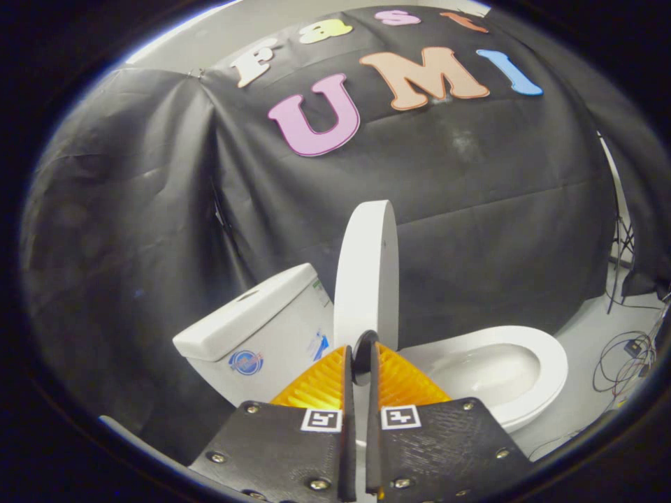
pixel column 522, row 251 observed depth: 54.1 cm
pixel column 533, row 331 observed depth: 31.3 cm
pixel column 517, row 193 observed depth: 50.7 cm
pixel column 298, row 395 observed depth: 8.4 cm
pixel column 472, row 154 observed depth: 53.4 cm
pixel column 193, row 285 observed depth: 55.1 cm
